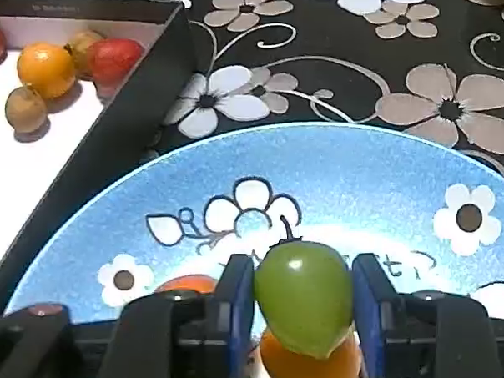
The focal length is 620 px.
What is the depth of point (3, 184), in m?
0.29
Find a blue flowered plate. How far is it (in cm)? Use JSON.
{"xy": [444, 223], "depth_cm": 23.3}
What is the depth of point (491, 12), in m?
0.36
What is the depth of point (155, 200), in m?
0.24
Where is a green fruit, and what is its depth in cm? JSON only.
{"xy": [304, 287], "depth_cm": 13.7}
